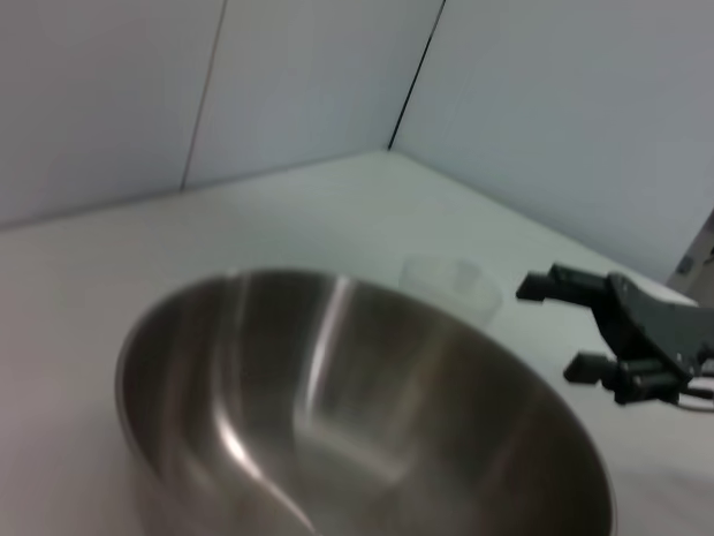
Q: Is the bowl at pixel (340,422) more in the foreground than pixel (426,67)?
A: yes
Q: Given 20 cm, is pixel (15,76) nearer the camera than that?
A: no
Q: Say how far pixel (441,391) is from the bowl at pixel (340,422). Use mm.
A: They're about 62 mm apart.
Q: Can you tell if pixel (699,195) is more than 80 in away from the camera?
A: no
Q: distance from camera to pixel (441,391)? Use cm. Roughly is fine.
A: I'd say 41 cm.
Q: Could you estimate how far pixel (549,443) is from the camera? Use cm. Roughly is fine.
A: The depth is 38 cm.
